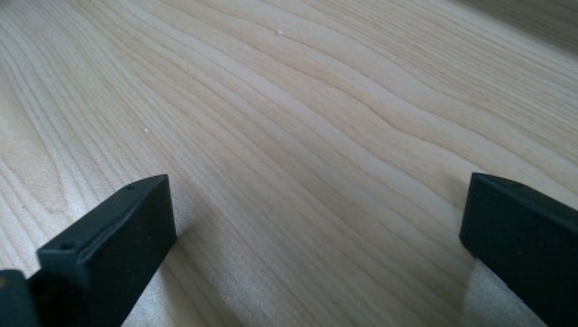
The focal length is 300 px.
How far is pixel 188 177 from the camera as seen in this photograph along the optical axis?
0.10 metres

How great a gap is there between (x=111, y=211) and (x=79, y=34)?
0.12 m

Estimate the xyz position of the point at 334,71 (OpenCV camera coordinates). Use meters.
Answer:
(0.020, -0.039, 0.126)

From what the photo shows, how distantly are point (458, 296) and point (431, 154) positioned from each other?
47 mm

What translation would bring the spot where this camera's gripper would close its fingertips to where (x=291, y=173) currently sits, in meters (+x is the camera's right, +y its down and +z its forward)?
(-0.008, -0.003, -0.009)

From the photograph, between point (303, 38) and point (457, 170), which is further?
point (303, 38)

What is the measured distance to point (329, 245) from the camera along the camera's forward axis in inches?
3.63

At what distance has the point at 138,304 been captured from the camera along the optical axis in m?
0.08

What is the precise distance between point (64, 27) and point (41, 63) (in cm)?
2.3

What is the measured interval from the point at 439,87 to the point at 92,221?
127mm

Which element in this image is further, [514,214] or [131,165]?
[131,165]

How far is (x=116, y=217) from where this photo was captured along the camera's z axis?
0.191ft

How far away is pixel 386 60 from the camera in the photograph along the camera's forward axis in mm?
129

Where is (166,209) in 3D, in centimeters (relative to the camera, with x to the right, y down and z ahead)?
(-3.1, 1.2, 7.5)

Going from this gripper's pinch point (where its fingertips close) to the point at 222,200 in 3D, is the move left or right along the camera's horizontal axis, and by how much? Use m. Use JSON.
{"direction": "left", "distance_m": 0.031}

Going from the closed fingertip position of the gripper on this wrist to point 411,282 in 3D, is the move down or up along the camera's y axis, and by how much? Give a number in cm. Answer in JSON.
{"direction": "down", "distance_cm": 2.9}

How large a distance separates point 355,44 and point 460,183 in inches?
2.92

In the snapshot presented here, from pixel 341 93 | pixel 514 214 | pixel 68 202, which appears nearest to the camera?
pixel 514 214

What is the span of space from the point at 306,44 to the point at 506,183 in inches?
3.74

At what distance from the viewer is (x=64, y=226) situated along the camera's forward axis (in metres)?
0.09

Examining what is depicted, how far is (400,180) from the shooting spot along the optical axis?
0.338 ft

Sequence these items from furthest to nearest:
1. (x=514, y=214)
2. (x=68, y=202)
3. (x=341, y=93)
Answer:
(x=341, y=93), (x=68, y=202), (x=514, y=214)

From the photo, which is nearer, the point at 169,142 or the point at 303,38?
the point at 169,142

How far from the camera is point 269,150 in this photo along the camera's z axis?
0.11 metres

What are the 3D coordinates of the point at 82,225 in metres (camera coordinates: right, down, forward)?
(-0.039, 0.012, 0.056)

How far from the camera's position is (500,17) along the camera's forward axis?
0.14 metres

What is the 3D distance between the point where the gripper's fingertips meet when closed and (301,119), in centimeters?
2.4
